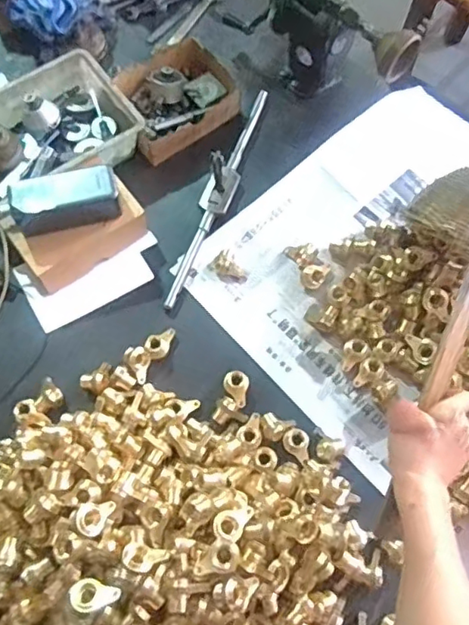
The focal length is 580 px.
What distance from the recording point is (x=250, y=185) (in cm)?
84.6

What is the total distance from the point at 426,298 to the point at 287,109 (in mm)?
378

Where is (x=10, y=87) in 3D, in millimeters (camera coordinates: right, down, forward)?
(-320, -322, 837)

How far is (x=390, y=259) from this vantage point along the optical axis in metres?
0.77

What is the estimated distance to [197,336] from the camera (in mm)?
769

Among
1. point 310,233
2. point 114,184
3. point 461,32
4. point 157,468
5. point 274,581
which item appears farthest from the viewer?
point 461,32

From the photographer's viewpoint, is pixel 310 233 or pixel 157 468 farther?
pixel 310 233

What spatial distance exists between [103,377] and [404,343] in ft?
1.25

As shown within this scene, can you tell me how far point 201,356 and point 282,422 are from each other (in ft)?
0.46

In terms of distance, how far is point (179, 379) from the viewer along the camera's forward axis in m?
0.75

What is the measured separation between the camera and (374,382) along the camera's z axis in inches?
28.54

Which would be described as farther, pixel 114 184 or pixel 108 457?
pixel 114 184

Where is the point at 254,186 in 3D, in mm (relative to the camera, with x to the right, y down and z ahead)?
(29, -184, 845)

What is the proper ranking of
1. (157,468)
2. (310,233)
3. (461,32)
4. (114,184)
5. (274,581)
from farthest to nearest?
1. (461,32)
2. (310,233)
3. (114,184)
4. (157,468)
5. (274,581)

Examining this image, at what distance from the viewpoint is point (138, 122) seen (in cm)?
82.1

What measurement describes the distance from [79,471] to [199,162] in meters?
0.49

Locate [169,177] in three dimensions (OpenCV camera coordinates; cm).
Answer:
(-9.7, -20.3, 87.6)

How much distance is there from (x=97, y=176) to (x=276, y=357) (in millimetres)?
321

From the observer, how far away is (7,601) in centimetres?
61.8

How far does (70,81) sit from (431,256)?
58.6cm

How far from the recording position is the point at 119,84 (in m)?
0.87

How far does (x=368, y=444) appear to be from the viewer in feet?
2.33

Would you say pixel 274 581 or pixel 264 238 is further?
pixel 264 238
